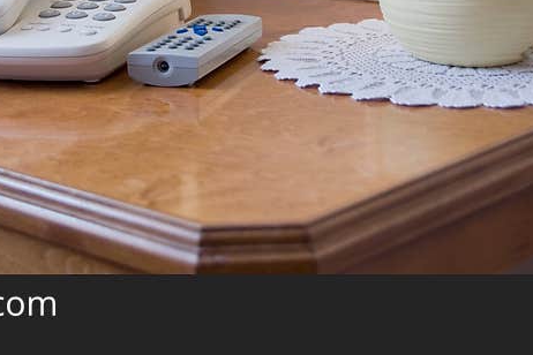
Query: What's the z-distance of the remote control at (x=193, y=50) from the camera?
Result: roughly 4.5 feet
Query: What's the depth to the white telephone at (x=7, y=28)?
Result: roughly 4.5 feet
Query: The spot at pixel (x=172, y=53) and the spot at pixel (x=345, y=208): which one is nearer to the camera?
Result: the spot at pixel (x=345, y=208)
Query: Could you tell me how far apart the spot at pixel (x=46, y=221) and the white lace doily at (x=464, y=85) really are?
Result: roughly 1.2 feet
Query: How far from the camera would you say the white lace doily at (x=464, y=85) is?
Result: roughly 4.3 feet
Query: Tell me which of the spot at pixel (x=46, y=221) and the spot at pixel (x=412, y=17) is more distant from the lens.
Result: the spot at pixel (x=412, y=17)
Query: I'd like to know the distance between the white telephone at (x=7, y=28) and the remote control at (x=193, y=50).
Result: roughly 0.5 feet
